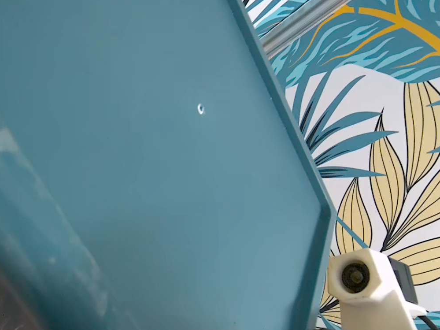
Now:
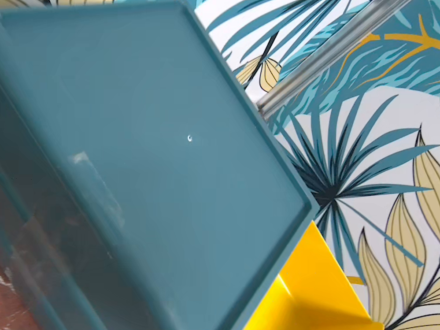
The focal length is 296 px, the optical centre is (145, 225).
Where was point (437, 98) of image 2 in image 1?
[401, 83]
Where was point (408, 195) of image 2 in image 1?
[362, 180]
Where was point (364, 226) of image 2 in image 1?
hidden
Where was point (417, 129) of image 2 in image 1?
[378, 114]
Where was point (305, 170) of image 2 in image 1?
hidden
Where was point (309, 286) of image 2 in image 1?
hidden
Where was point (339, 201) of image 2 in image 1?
hidden
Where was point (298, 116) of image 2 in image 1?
hidden
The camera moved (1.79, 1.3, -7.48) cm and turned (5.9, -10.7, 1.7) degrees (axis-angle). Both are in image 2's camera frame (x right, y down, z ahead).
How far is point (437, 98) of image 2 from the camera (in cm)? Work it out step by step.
In image 1: (401, 83)
Lens distortion: small, but non-square pixels can throw off triangulation
Depth ≈ 53.0 cm
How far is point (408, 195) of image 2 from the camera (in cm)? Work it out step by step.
In image 1: (362, 180)
Lens distortion: small
Without the rotation = (362, 180) rotated by (-5.9, 10.7, -1.7) degrees = (457, 197)
Parallax in x = 457 − 408 = 49 px
Pixels from centre = 457 − 145 = 312 px
Depth = (focal length × move right − pixels from centre × move ahead) ÷ parallax = (296 × 1.79 − 312 × (-7.48)) ÷ 49 = (529.84 − (-2333.76)) ÷ 49 = 2863.6 ÷ 49 = 58.4 cm
